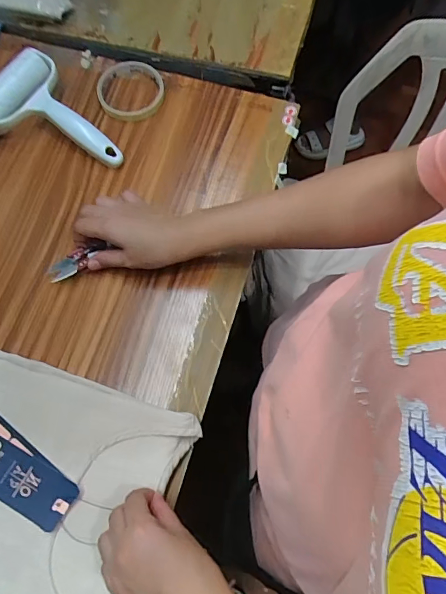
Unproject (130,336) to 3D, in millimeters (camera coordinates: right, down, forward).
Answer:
(-101, 43, 447)

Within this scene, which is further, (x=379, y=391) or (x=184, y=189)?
(x=184, y=189)

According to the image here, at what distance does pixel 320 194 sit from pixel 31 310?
325 millimetres

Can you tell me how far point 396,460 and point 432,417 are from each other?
25 mm

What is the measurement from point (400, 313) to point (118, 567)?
0.898 feet

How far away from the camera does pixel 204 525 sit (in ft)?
2.139

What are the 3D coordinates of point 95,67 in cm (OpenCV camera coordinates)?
(-17.3, -30.9, 56.1)

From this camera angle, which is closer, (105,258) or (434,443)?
(434,443)

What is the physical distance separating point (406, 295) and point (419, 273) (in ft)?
0.035

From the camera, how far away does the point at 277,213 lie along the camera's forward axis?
389mm

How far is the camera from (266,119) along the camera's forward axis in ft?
1.761

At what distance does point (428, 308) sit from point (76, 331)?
0.372 m

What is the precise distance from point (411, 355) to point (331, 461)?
10.5 cm

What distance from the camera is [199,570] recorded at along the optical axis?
297mm

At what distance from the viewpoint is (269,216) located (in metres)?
0.391

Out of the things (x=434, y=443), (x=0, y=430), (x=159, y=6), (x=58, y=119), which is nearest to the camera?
(x=434, y=443)

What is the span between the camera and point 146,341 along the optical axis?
445 millimetres

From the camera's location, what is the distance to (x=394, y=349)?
0.574ft

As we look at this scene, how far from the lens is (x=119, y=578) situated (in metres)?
0.296

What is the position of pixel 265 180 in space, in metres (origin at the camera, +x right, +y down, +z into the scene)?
(0.052, -0.143, 0.514)

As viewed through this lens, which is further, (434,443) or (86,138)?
(86,138)

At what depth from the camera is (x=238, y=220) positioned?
15.67 inches

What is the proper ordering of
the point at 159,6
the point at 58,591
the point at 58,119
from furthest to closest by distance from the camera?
the point at 159,6
the point at 58,119
the point at 58,591
